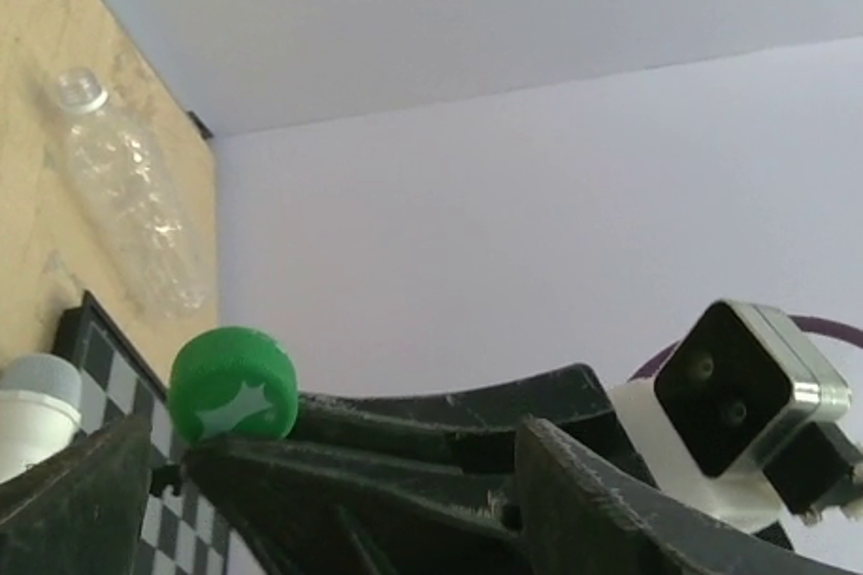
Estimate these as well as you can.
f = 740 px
Measured from the fingertips, the green bottle cap at (234,383) is 2.5cm away.
